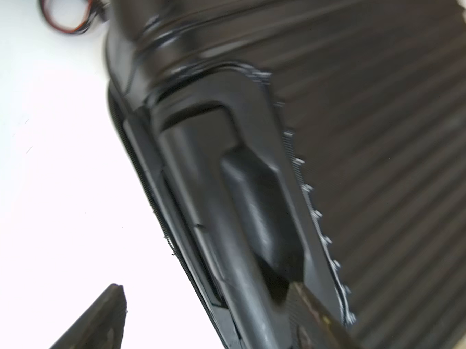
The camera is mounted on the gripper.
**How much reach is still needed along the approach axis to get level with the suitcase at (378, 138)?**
10.0 centimetres

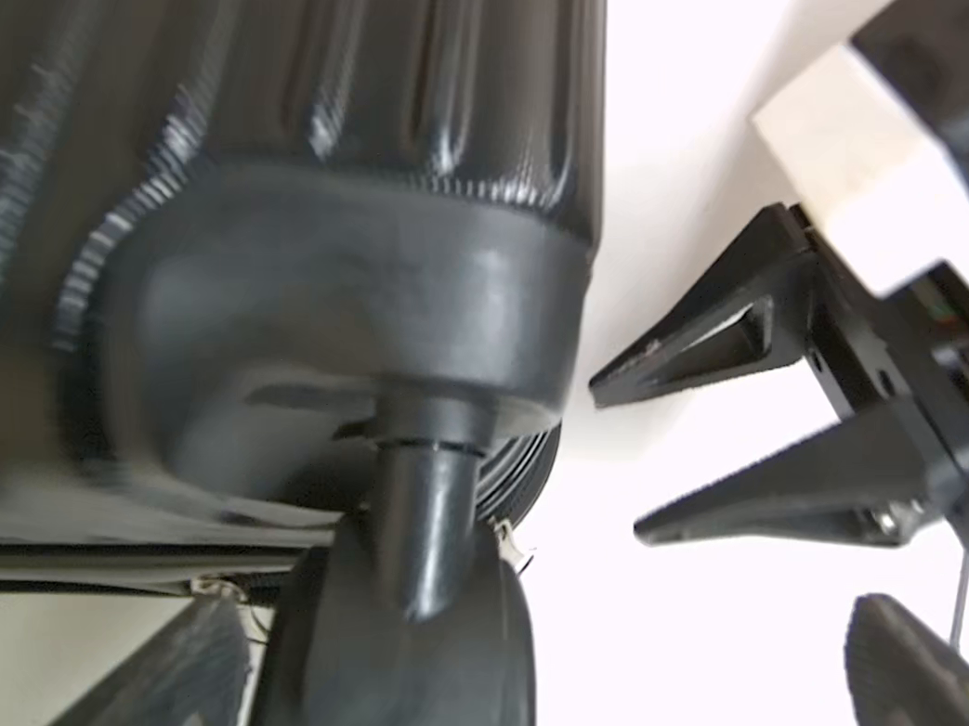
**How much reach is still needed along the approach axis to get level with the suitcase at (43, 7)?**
4.7 centimetres

